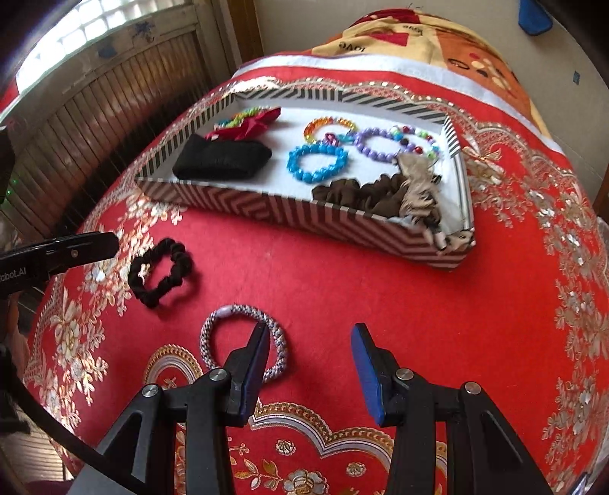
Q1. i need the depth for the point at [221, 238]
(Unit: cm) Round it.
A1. 19 cm

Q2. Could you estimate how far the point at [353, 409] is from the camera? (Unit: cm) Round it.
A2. 12 cm

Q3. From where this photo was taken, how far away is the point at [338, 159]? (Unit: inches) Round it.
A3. 8 in

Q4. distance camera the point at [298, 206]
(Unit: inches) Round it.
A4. 6 in

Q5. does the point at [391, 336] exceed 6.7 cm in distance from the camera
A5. yes

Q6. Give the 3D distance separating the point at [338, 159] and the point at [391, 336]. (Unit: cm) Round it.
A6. 17 cm

